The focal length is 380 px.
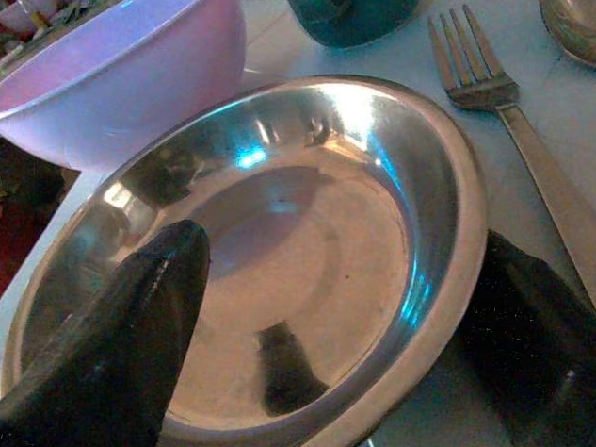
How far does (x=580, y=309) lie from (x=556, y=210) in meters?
0.049

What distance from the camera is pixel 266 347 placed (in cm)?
11.4

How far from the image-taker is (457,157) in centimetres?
8.9

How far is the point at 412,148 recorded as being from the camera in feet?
0.362

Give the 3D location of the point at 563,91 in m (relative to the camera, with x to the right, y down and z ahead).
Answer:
(0.090, -0.045, 0.128)

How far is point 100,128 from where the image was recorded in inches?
6.24

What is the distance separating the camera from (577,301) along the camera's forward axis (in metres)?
0.063

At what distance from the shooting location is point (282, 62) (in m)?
0.241

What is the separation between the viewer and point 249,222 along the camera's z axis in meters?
0.158

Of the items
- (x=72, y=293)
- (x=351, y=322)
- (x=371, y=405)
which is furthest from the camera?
(x=72, y=293)

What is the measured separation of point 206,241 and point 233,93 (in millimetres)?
120

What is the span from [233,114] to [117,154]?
0.059 m

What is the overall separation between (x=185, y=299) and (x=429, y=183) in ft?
0.226

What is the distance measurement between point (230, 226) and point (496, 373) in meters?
0.115

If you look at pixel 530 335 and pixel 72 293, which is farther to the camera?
pixel 72 293

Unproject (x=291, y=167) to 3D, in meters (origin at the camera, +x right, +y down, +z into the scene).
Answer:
(-0.003, -0.023, 0.156)

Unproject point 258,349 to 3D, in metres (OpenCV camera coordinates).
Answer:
(-0.012, 0.038, 0.115)

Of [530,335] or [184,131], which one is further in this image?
[184,131]

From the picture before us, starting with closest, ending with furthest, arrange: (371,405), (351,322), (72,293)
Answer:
(371,405) < (351,322) < (72,293)

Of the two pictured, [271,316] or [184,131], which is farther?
[184,131]

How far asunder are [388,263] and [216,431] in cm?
6.5

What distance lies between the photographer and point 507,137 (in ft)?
0.413

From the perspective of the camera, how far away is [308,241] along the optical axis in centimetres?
13.5
